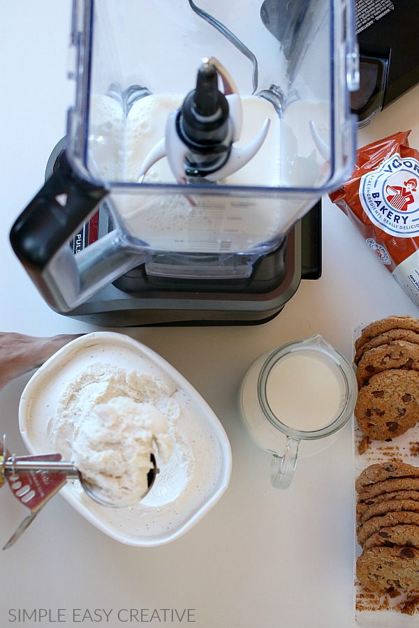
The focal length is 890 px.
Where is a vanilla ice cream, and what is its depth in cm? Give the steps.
Location: (121, 432)
Edge pixels: (70, 380), (181, 490)
Size in the image = sqrt((181 - 70)^2 + (490 - 380)^2) = 156 px
True size: about 12.2 cm
Depth = focal length * true size / size in the image = 890 * 12.2 / 156 = 69.6 cm
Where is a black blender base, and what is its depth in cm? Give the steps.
Location: (214, 299)
Edge pixels: (69, 316), (320, 262)
Size in the image = sqrt((320 - 69)^2 + (316 - 262)^2) = 257 px
True size: about 21.8 cm
Depth = focal length * true size / size in the image = 890 * 21.8 / 257 = 75.5 cm
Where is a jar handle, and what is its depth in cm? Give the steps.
Location: (285, 464)
Edge pixels: (276, 488), (293, 438)
Size in the image = sqrt((293 - 276)^2 + (488 - 438)^2) = 53 px
True size: about 4.7 cm
Depth = focal length * true size / size in the image = 890 * 4.7 / 53 = 78.9 cm
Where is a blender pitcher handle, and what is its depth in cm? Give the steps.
Location: (54, 238)
Edge pixels: (59, 156), (78, 304)
Size in the image = sqrt((78 - 59)^2 + (304 - 156)^2) = 149 px
True size: about 10.2 cm
Depth = focal length * true size / size in the image = 890 * 10.2 / 149 = 60.9 cm
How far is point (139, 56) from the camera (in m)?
0.717
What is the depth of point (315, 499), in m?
0.847
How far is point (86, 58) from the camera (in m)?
0.618
